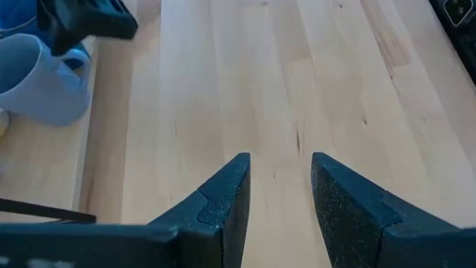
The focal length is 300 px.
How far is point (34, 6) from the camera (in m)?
0.392
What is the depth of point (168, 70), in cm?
46.6
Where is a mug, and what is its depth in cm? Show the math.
Location: (6, 67)
Opposite edges: (21, 113), (43, 43)
Apparent size = √((43 - 21)² + (113 - 43)²) = 73 px
True size ≈ 8.4 cm
Depth = focal length · true size / apparent size = 300 · 8.4 / 73 = 34.5 cm
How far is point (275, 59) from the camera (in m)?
0.443
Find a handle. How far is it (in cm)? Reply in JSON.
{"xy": [85, 59], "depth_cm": 43.3}
